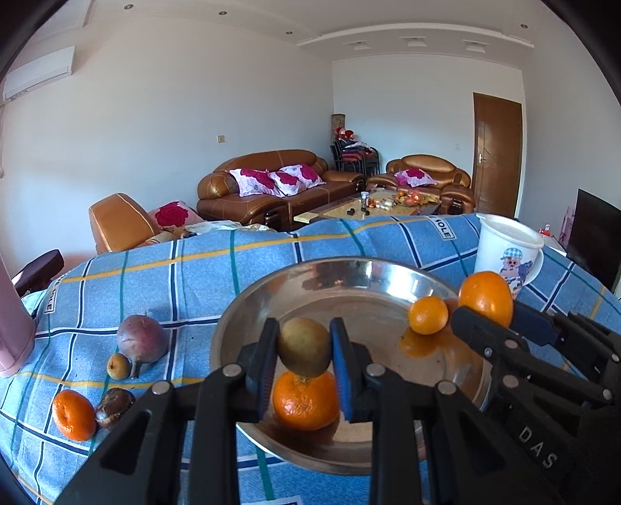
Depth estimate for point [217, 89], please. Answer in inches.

82.4 in

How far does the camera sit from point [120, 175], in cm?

163.2 cm

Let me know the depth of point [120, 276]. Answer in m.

0.243 m

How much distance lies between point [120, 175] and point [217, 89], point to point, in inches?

58.7 in

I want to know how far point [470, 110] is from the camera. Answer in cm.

248.3 cm

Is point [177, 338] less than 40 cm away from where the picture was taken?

Yes

